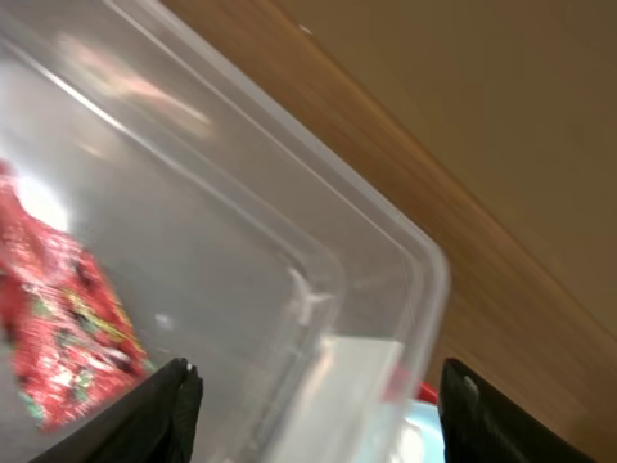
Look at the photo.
(1) I need the distance from the fingertips to the wrapper.
Solution: Distance is 18.3 cm.
